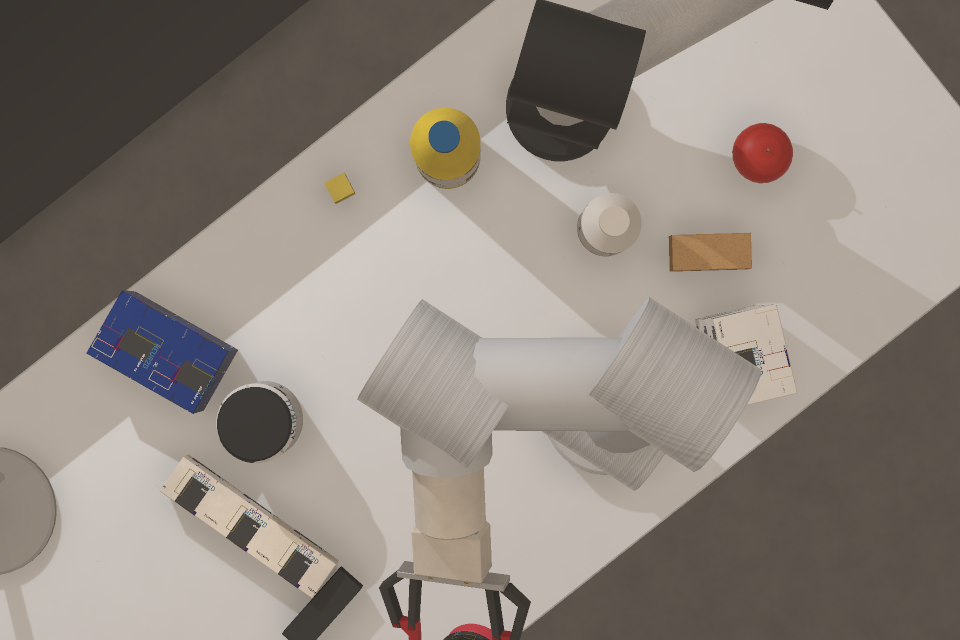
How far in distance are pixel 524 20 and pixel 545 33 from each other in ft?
1.551

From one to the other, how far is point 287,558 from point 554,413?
20.09 inches

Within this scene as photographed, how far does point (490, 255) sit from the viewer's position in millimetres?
1987

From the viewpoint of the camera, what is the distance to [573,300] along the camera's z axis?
1987mm

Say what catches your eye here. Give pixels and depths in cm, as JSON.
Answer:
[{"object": "jar", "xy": [259, 421], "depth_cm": 188.3}, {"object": "block", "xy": [324, 607], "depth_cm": 196.0}]

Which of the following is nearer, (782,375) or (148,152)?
(782,375)

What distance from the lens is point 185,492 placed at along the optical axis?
6.396 feet

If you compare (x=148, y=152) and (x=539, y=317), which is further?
(x=148, y=152)

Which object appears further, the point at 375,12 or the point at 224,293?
the point at 375,12

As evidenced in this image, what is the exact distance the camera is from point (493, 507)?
1987 mm

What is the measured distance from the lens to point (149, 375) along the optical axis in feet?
6.268

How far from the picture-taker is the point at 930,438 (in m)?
2.901

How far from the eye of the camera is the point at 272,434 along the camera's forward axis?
1883mm

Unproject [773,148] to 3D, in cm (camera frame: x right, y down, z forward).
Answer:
(30.4, -17.8, 193.0)

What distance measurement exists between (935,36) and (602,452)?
4.491ft

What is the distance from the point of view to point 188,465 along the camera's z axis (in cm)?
194.9

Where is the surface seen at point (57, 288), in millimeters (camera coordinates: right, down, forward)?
(-657, -49, 2901)

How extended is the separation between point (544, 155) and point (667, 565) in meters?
1.118
